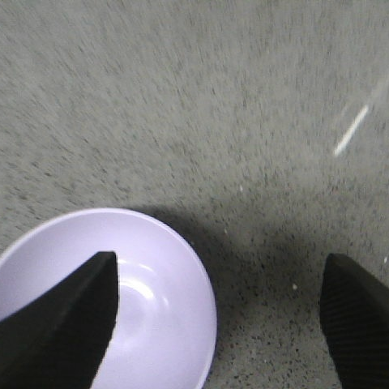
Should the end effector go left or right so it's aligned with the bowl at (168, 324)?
Left.
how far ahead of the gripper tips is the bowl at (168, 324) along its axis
109 mm.
